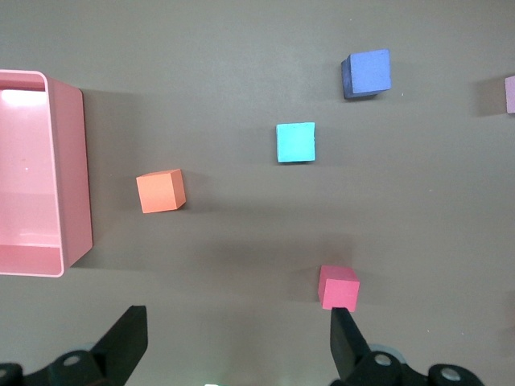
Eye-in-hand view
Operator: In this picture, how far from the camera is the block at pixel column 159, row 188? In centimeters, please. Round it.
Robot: Approximately 52 centimetres.
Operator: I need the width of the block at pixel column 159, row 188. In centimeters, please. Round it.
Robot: Approximately 8 centimetres.
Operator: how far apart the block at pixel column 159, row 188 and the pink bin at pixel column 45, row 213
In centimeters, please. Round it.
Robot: Approximately 26 centimetres.
